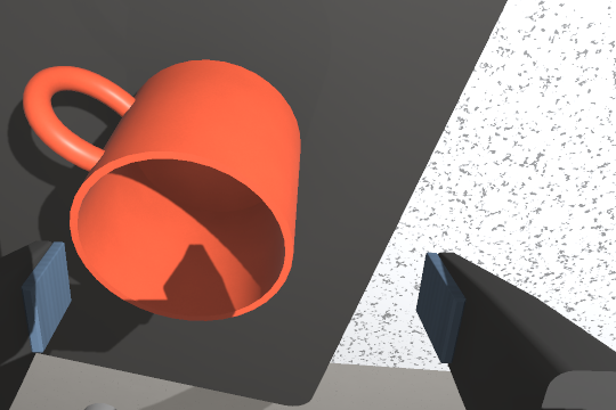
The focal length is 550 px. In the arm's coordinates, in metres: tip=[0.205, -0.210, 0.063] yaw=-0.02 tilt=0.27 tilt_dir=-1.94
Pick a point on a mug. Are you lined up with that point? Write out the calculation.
Mug: at (178, 207)
Where the gripper would land: (285, 28)
Error right in the picture ≈ -0.049 m
Error up in the picture ≈ -0.096 m
Picture right, in the arm's axes = (cos(yaw), sin(yaw)) = (cos(-0.02), sin(-0.02)) = (1.000, -0.020)
Picture up, in the arm's axes = (-sin(yaw), cos(yaw)) = (0.020, 1.000)
Move = error right * picture right + error up * picture up = -0.049 * (1.000, -0.020) + (-0.096) * (0.020, 1.000) = (-0.051, -0.095) m
Goal = tip + move = (0.205, -0.210) + (-0.051, -0.095) = (0.154, -0.305) m
Length of the move = sqrt((-0.051)^2 + (-0.095)^2) = 0.108 m
Lined up (within 0.02 m)? 0.108 >= 0.02, so no
